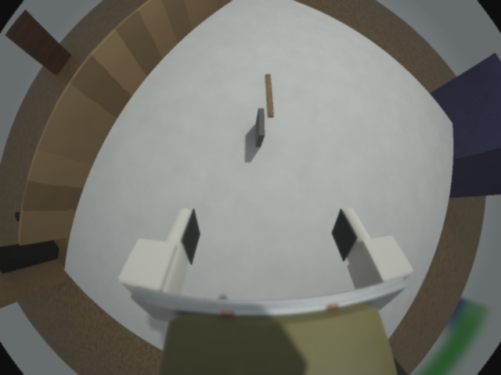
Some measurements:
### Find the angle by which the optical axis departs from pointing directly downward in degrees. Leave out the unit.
5

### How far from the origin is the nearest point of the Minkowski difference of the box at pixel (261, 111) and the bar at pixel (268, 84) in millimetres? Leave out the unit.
26

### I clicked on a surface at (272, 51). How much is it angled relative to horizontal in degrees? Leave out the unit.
0

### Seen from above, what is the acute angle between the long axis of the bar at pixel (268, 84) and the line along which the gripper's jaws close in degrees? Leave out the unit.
89

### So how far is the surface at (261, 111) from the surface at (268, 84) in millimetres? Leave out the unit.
137

